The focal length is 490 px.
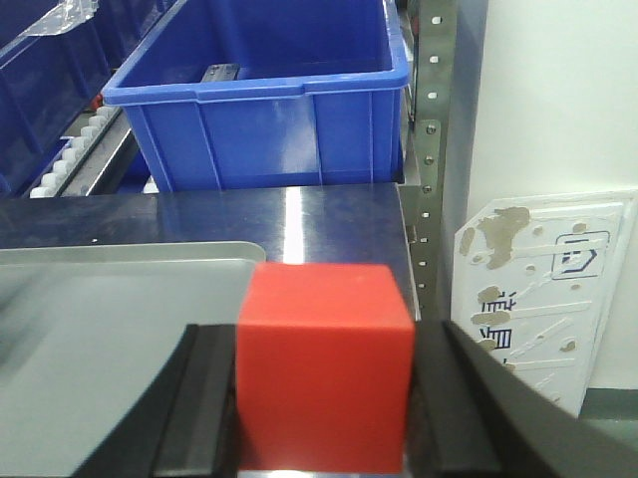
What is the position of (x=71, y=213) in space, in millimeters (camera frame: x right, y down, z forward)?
(-304, -11, 608)

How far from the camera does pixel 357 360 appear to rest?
0.088m

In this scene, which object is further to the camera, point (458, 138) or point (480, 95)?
point (458, 138)

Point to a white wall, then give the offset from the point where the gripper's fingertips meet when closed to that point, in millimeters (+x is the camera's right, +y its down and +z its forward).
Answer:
[558, 99], offset (356, -214, 621)

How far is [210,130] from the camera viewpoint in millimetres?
587

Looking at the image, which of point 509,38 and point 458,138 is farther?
point 458,138

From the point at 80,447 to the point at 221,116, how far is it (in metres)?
0.367

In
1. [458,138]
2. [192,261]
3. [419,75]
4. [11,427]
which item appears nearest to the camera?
[11,427]

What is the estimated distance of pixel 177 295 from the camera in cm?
45.1

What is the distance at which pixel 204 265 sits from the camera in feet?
1.594

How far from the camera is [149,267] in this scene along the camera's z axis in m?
0.490

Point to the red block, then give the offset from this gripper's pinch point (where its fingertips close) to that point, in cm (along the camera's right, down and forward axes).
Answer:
(323, 362), offset (0.1, -0.5, -3.3)

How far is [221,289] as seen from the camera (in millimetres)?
454

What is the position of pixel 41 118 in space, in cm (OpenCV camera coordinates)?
(-43.5, -16.3, 77.6)

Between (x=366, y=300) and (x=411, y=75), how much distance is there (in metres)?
0.656

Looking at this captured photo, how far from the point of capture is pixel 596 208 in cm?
82.7

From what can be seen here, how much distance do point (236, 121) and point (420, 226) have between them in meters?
0.336

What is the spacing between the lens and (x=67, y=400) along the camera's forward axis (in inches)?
14.20

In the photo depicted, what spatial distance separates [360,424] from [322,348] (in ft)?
0.057
